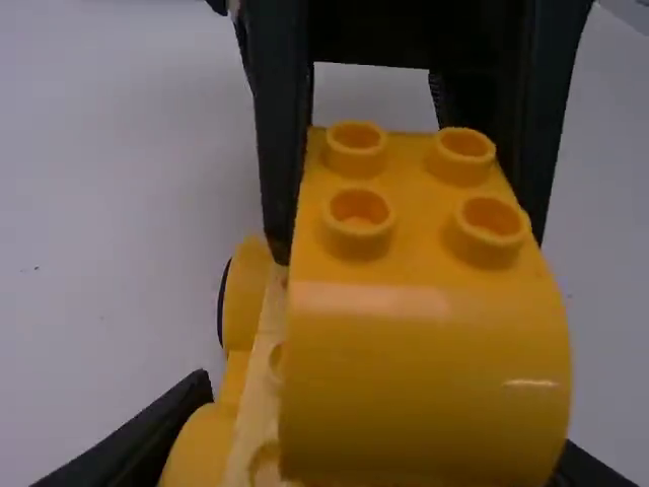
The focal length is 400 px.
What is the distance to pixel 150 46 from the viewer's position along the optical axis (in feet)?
0.86

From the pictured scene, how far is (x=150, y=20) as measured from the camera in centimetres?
29.4

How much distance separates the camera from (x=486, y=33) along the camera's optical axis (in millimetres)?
90

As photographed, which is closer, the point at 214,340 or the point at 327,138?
the point at 327,138

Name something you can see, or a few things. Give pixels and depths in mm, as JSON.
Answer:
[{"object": "yellow top block", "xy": [421, 376], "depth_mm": 43}]

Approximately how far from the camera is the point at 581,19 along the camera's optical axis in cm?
6.1

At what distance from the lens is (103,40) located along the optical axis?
0.26m

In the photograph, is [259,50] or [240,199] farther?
[240,199]

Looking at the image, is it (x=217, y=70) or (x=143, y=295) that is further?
(x=217, y=70)

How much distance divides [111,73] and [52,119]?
5.6 centimetres

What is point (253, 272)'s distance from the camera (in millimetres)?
89

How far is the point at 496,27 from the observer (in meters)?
0.09

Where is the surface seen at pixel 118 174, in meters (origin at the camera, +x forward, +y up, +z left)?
(0.164, 0.031, 0.090)

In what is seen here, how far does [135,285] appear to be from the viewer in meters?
0.12

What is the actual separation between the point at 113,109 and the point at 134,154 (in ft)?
0.16

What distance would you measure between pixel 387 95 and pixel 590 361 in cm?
17.2

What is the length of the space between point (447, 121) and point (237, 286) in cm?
6.8

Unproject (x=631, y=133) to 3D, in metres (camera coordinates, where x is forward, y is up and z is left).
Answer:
(0.214, 0.062, -0.163)
